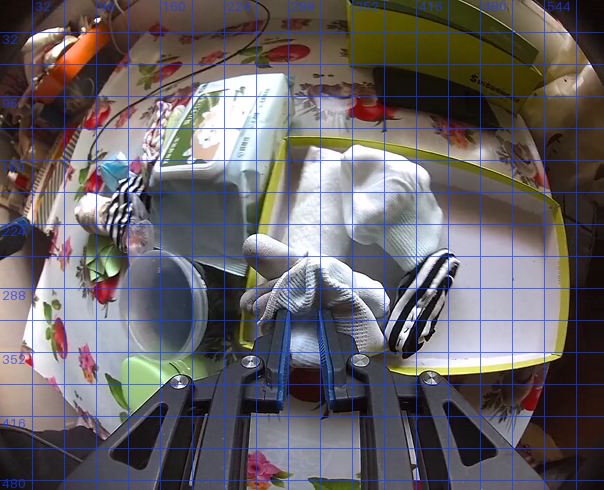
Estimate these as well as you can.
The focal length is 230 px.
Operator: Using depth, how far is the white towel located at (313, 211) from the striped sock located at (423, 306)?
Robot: 9.1 centimeters.
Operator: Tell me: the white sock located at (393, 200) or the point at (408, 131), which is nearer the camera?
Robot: The white sock located at (393, 200).
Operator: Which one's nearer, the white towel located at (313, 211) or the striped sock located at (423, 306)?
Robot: The striped sock.
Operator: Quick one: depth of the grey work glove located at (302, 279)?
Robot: 11.5 centimeters.
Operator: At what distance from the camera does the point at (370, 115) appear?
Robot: 19.9 centimeters.
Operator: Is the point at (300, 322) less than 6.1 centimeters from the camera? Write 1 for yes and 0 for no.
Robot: 0
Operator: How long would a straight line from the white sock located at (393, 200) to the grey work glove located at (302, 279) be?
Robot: 6.8 centimeters.
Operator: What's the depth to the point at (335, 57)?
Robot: 23.1 centimeters.
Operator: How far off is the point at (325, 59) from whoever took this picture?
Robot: 23.2 centimeters.
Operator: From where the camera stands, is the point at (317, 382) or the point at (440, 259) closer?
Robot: The point at (440, 259).
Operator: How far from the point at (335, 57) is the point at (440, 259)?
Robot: 30.0 centimeters.
